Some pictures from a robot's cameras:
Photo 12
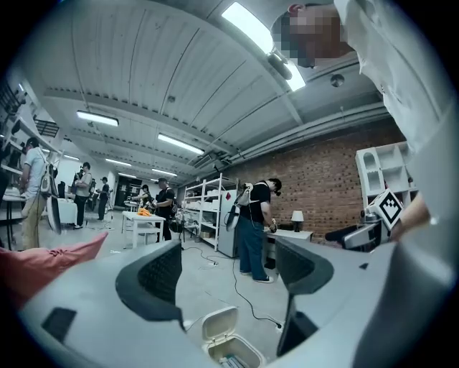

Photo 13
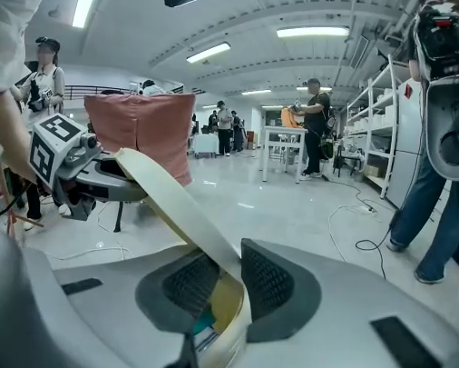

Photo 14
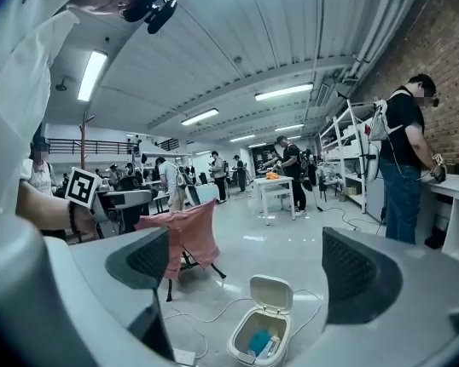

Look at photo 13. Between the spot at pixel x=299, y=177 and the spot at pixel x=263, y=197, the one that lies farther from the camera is the spot at pixel x=299, y=177.
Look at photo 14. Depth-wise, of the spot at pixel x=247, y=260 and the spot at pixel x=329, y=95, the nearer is the spot at pixel x=247, y=260.
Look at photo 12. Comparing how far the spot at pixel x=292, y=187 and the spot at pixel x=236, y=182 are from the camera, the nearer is the spot at pixel x=292, y=187.
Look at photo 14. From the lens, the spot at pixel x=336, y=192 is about 3.01 m away.
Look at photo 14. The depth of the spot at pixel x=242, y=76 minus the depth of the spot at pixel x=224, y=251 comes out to 0.37 m.
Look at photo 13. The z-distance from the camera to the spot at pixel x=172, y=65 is 3.17 m.
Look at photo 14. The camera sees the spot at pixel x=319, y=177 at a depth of 2.82 m.
